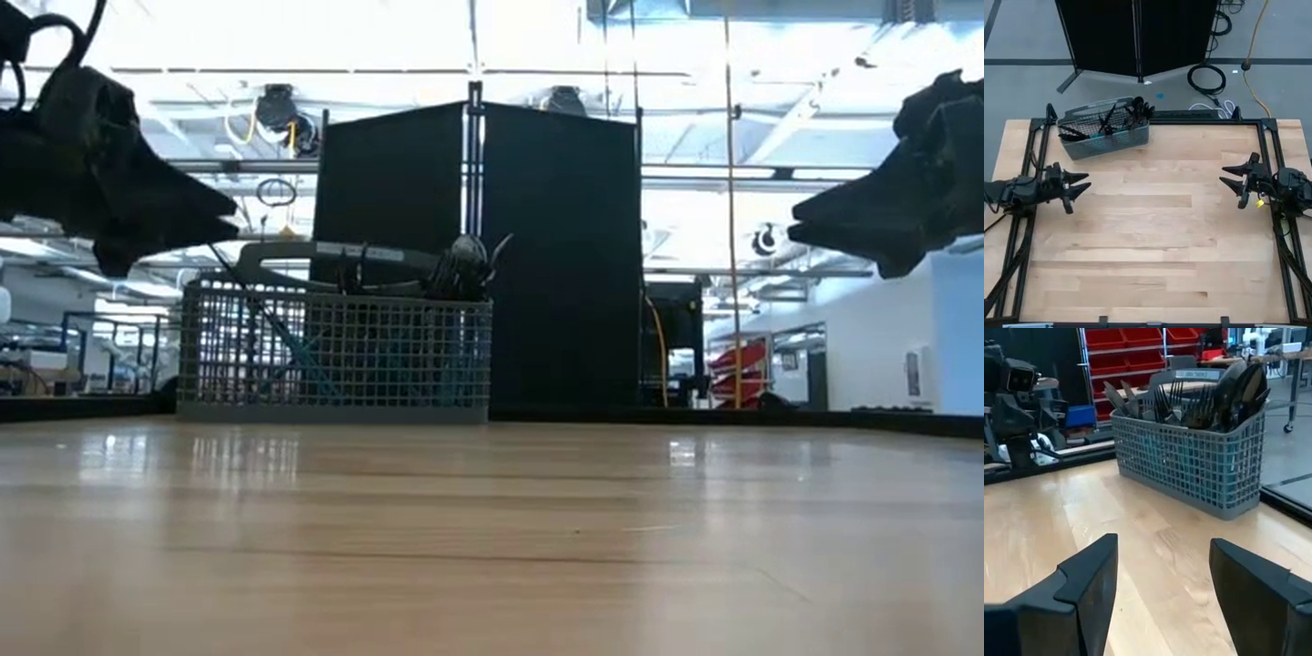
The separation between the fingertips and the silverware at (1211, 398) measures 34 cm.
